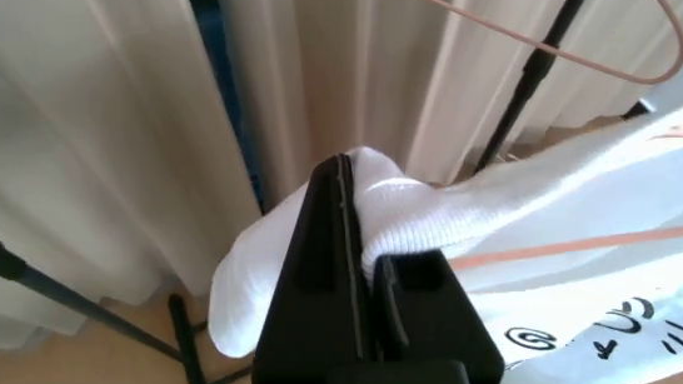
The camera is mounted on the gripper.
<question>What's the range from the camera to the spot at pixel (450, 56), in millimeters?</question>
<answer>784</answer>
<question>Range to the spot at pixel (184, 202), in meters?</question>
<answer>0.851</answer>
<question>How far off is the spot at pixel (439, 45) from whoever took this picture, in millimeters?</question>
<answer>737</answer>
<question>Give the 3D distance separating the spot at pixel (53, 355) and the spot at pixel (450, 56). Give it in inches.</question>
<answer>51.1</answer>
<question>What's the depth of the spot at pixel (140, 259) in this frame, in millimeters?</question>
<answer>951</answer>
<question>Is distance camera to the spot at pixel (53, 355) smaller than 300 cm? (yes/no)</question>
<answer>Yes</answer>
